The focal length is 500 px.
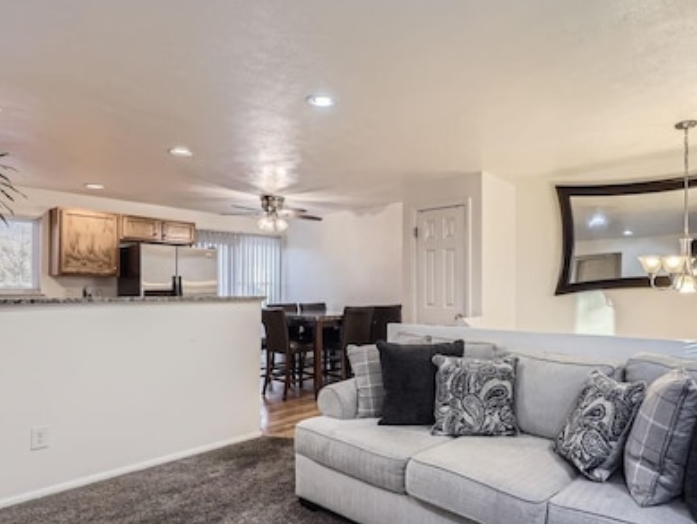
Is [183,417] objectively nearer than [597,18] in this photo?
No

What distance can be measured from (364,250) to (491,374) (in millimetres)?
4761

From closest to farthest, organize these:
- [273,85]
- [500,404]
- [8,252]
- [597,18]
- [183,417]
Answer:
[597,18]
[500,404]
[273,85]
[183,417]
[8,252]

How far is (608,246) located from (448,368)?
2.54 m

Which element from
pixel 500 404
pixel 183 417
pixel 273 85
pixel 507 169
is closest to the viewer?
pixel 500 404

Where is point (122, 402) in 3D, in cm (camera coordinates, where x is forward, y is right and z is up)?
(339, -142, -91)

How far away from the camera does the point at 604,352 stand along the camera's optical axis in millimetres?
2510

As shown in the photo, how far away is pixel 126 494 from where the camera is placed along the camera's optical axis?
2986 millimetres

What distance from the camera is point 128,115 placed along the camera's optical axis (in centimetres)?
337

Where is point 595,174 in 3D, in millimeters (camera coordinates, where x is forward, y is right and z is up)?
(4250, 2220, 776)

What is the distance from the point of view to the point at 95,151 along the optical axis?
4239 millimetres

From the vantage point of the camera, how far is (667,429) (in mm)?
1537

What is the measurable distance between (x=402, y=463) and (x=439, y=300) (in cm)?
274

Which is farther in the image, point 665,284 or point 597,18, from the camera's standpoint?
point 665,284

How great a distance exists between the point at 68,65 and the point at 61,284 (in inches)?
157

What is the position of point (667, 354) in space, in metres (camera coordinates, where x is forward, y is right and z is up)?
(2.30, 1.61, -0.47)

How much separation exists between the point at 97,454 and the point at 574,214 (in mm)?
4132

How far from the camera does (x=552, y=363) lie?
2350 millimetres

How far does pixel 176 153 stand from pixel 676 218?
4.04m

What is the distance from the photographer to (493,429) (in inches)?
90.5

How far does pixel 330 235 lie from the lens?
24.7ft

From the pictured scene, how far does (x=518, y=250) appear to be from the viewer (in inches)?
190

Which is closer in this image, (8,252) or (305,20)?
(305,20)
